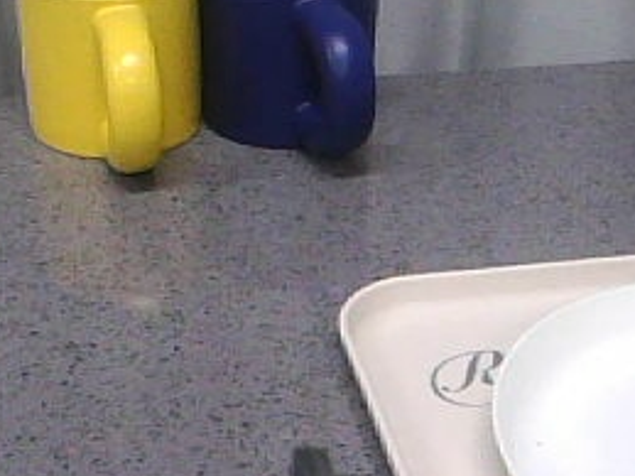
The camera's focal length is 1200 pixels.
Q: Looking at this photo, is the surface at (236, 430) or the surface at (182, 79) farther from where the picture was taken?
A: the surface at (182, 79)
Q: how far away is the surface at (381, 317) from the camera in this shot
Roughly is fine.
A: 46 centimeters
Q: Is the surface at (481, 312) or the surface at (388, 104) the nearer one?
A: the surface at (481, 312)
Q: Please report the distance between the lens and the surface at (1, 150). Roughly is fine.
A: 59 centimeters
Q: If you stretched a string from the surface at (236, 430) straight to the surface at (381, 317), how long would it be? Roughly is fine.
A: 8 centimeters
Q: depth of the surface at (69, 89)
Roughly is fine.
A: 57 centimeters
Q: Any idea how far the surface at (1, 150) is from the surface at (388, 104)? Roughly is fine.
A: 20 centimeters
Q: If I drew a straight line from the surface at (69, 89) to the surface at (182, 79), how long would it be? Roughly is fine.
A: 5 centimeters
